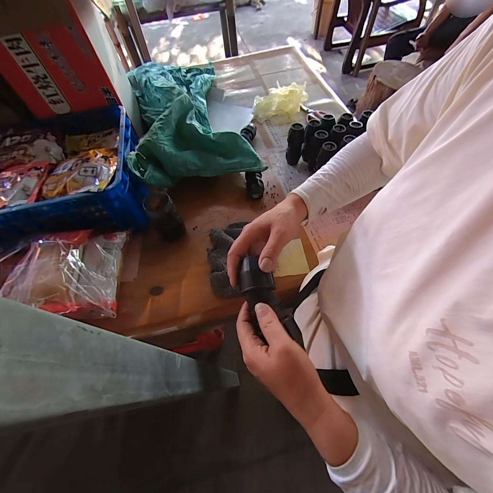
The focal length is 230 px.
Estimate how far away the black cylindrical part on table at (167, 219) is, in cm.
56.7
